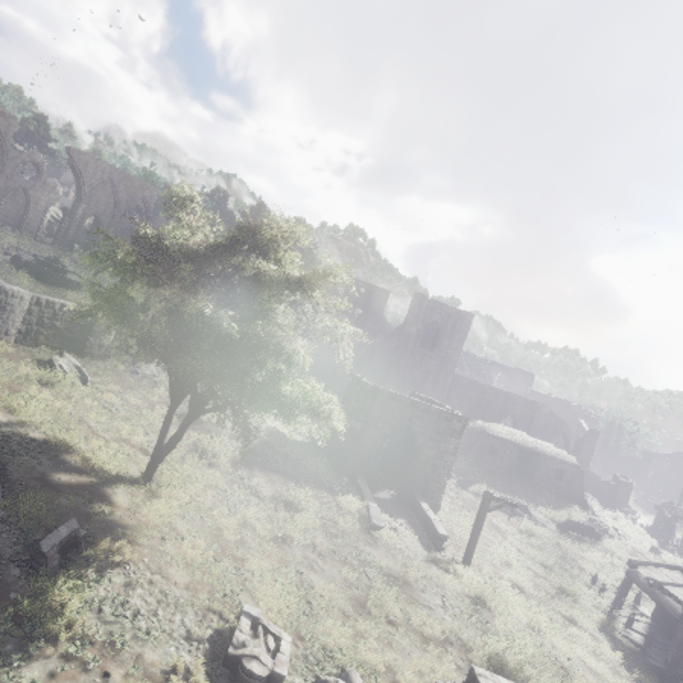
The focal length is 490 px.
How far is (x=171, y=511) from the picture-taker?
15329mm

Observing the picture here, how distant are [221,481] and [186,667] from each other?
851 centimetres

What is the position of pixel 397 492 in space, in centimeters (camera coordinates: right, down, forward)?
(314, 847, 2875)

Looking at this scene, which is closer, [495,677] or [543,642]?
[495,677]

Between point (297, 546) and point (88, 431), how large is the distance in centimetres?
857

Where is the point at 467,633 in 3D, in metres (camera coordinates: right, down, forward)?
(3.94, 9.13, 16.37)

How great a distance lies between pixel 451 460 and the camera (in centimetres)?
2642

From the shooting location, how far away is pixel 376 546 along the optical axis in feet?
62.1

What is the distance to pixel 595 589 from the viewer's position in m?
28.1

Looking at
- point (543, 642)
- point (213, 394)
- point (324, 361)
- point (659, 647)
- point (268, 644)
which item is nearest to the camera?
point (268, 644)

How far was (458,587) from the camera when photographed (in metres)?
18.3

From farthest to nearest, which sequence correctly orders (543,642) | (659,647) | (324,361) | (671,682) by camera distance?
(324,361) > (659,647) > (671,682) > (543,642)

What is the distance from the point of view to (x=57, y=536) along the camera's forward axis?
11.1 meters

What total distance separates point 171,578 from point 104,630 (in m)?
2.28

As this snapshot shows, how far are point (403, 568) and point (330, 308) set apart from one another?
9.53m

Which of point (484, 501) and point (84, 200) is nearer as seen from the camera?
point (484, 501)

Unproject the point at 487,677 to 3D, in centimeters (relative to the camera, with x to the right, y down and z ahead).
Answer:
(325, 750, 1177)

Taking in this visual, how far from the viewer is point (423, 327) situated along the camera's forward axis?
47.2 meters

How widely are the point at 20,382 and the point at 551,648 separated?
21077 mm

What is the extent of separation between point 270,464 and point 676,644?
18.0 meters

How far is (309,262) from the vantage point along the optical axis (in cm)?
5636

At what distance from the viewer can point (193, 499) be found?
16966 mm

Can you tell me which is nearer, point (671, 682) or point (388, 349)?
point (671, 682)
